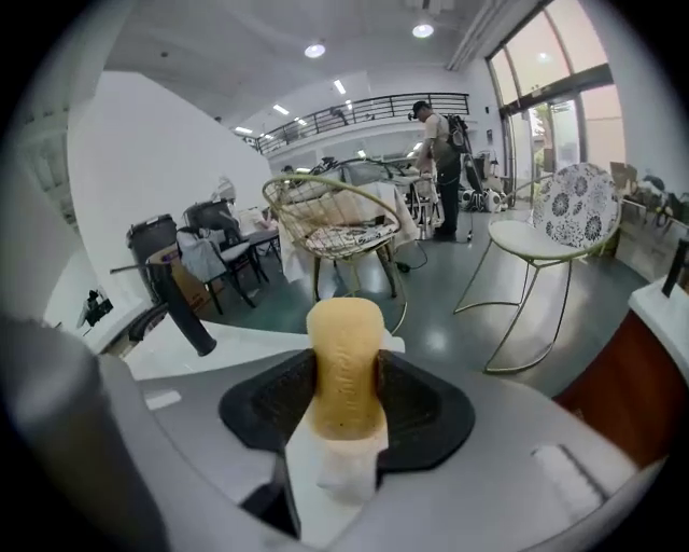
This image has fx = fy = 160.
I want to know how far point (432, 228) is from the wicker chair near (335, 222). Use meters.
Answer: 1.901 m.
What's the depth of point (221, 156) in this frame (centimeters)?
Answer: 230.1 cm.
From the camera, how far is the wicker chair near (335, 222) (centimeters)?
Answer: 82.2 cm.
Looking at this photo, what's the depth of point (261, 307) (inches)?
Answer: 47.1 in.
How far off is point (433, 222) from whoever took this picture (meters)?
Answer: 2.364 m.
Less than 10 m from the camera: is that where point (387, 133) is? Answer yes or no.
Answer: Yes.
